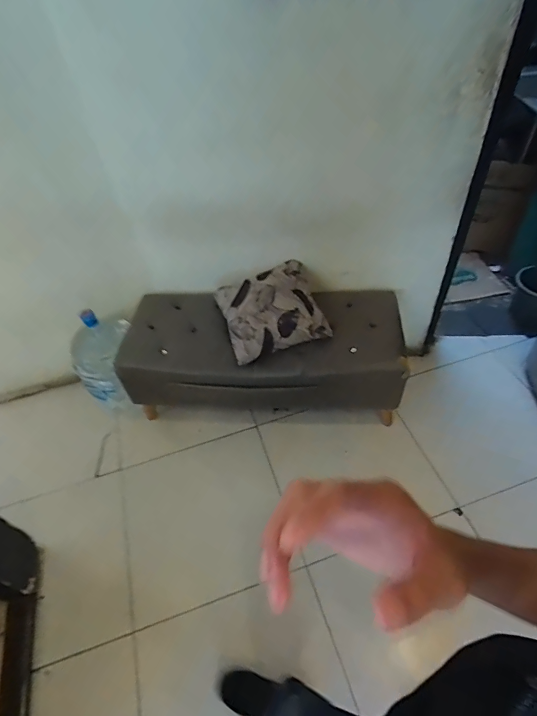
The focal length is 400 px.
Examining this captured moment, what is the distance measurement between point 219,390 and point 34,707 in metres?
1.113

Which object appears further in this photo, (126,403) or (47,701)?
(126,403)

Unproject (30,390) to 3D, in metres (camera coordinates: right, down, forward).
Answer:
(-1.170, 0.158, 1.969)

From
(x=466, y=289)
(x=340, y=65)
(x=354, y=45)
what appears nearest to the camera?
(x=354, y=45)

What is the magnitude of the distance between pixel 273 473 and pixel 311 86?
135.1 cm

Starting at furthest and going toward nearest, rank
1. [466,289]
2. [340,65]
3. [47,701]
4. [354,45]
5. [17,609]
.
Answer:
[466,289], [17,609], [47,701], [340,65], [354,45]

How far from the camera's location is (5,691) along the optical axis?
3.896 ft

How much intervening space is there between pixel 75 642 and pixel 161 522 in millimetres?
427

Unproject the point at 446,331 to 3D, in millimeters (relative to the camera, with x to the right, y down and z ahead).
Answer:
(923, -137, 2077)

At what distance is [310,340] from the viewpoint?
147.0cm

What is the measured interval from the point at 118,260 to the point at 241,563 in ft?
4.111

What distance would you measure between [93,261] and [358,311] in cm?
106.2

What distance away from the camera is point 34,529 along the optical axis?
5.160 feet

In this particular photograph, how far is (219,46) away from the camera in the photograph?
1.225 m

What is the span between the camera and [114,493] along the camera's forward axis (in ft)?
4.988

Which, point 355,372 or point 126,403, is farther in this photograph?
point 126,403

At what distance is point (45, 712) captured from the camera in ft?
3.838

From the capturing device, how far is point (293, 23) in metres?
1.047

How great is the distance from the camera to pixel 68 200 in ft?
4.761

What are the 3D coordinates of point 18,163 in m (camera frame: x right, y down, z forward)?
(-0.801, -0.623, 1.284)

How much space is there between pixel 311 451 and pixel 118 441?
852 mm

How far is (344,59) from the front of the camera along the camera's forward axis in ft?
3.249

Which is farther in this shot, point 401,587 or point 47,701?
point 47,701
